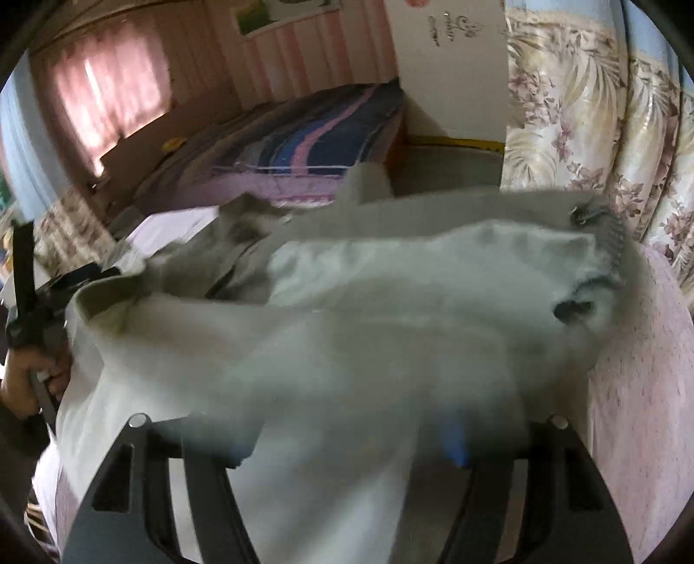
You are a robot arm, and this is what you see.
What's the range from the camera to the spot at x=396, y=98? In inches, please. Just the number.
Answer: 61.3
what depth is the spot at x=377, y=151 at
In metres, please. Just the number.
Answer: 1.141
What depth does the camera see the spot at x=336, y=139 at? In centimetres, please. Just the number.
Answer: 109.0
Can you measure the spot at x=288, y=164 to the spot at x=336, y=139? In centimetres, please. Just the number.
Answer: 24.6
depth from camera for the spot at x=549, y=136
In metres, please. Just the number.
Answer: 0.208
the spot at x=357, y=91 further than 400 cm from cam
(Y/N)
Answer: N
